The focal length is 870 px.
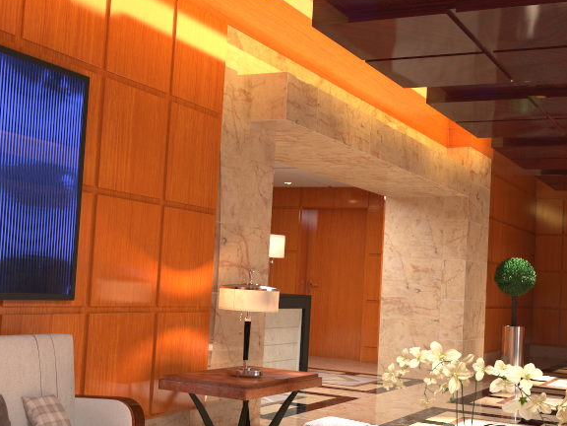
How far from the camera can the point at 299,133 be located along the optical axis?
8332 mm

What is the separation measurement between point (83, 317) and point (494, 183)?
1152cm

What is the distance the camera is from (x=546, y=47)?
7.01 m

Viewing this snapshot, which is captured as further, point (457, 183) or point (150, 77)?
point (457, 183)

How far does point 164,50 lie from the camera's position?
21.4ft

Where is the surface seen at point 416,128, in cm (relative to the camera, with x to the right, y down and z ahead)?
(182, -115, 1197)

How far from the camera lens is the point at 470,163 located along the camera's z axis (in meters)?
13.2

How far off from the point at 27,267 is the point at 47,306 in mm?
355

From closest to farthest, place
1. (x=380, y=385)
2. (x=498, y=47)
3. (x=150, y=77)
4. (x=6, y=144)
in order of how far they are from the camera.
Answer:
(x=6, y=144) → (x=150, y=77) → (x=498, y=47) → (x=380, y=385)

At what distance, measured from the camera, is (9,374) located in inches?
186

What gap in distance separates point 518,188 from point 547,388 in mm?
5987

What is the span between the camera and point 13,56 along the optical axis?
505cm

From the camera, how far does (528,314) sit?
742 inches

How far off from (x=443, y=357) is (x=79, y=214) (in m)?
2.79

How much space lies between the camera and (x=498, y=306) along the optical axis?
16.5 metres

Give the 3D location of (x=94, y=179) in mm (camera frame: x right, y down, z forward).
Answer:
(-1272, -222, 5851)

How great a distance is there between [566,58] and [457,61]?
34.7 inches

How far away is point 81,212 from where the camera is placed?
224 inches

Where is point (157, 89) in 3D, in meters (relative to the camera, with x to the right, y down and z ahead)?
(-0.93, -0.92, 6.46)

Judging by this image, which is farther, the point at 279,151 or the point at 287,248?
the point at 287,248

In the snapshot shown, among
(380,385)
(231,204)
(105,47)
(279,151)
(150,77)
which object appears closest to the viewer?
(105,47)

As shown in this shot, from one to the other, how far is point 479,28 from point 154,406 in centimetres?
371

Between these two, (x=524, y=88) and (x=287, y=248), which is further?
(x=287, y=248)
